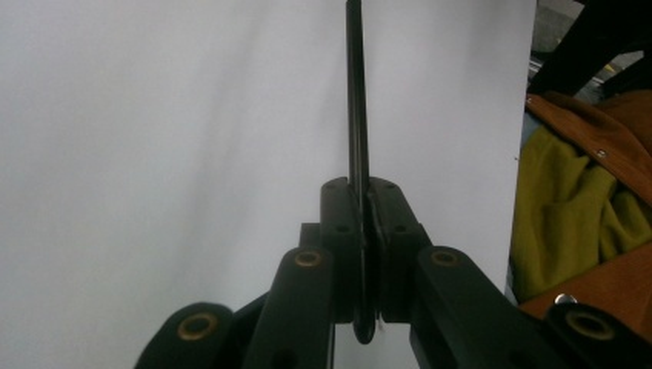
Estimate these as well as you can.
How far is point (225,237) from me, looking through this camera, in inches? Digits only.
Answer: 6.5
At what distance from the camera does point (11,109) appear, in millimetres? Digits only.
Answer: 166
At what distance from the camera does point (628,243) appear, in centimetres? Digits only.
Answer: 23.9
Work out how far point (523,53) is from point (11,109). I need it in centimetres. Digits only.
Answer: 33.3
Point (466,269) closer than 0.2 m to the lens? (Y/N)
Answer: Y
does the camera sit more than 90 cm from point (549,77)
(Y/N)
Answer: N
